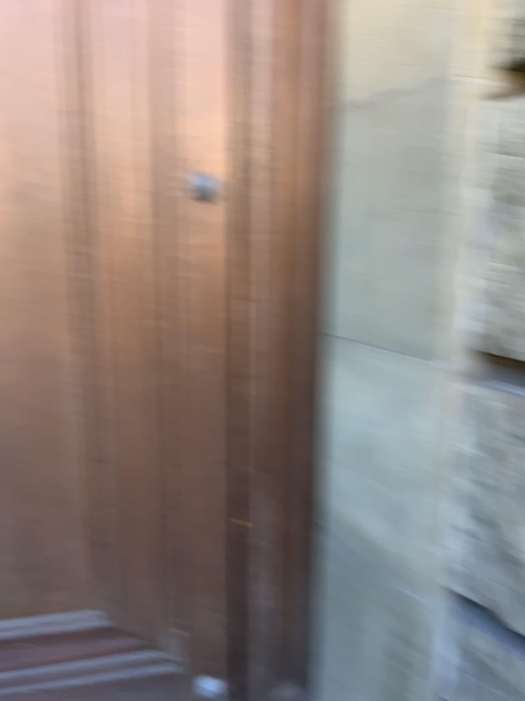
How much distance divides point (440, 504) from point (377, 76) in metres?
0.88

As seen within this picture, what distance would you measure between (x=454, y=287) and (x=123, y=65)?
803mm

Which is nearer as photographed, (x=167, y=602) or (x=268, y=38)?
(x=268, y=38)

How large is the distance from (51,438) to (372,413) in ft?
2.39

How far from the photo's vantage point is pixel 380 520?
1339 millimetres

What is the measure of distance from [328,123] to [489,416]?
2.40ft

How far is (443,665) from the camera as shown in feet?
4.07

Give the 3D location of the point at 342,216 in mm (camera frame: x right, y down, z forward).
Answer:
(180, -304, 1359)

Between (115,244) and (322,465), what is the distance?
74 cm

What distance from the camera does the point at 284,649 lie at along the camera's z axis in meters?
1.56

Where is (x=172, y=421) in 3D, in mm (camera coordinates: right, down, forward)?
(-216, 173, 1391)

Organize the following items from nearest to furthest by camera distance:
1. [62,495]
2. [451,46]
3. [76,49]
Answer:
[451,46]
[76,49]
[62,495]

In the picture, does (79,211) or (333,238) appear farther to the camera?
(333,238)

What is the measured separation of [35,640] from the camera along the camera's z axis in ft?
4.64

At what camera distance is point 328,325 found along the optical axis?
1.43 metres

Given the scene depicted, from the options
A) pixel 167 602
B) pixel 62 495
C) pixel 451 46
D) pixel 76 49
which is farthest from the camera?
pixel 167 602

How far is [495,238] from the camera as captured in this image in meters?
1.05

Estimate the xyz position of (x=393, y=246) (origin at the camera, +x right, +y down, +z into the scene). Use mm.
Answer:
(270, -212, 1224)

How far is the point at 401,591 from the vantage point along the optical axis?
129cm

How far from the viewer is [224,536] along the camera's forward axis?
1.48 metres

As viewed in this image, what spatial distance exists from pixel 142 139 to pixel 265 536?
98 cm

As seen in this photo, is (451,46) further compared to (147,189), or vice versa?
(147,189)

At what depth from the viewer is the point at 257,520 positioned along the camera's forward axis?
1.47m
